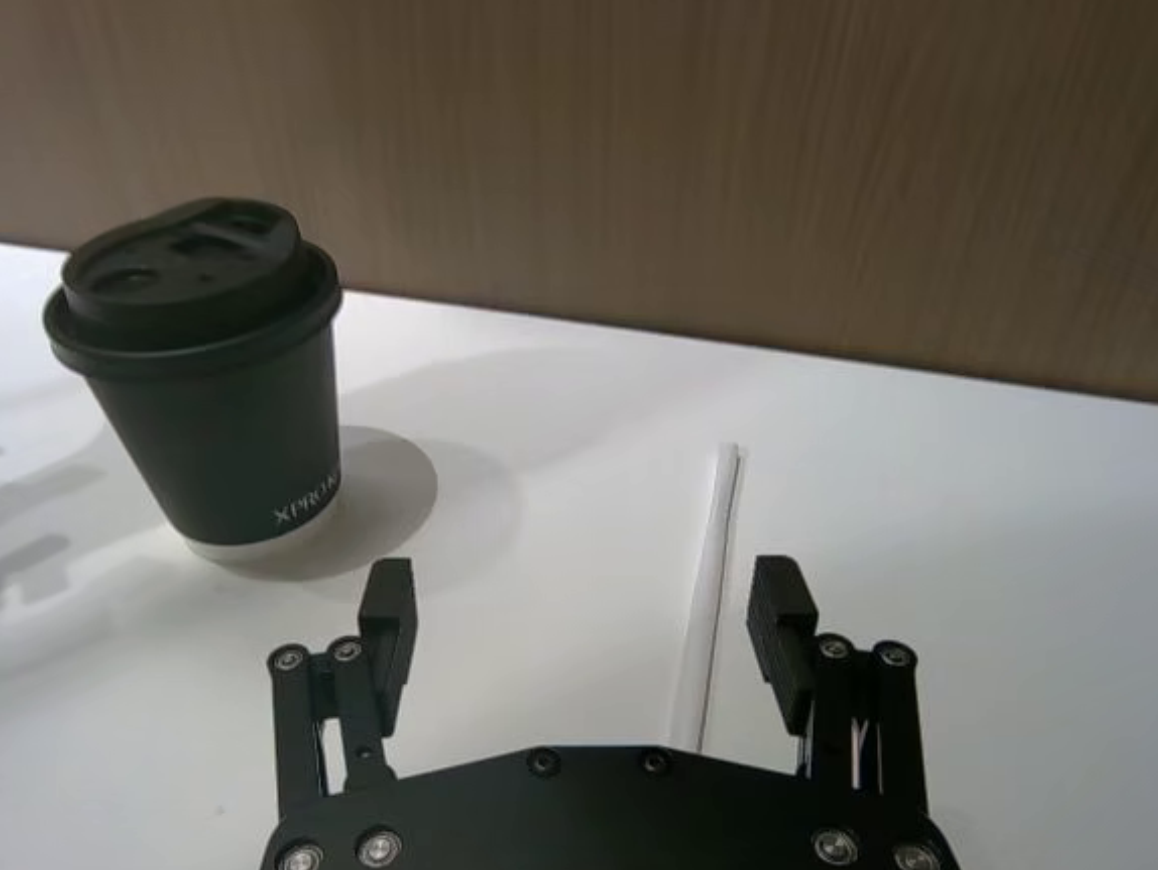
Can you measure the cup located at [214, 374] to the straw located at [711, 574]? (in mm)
The distance is about 181 millimeters.
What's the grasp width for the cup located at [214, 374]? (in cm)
That'd be about 8.3 centimeters.
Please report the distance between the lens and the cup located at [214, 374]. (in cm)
Its depth is about 22.9 centimeters.
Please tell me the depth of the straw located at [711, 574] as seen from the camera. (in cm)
Around 29.0 centimeters.
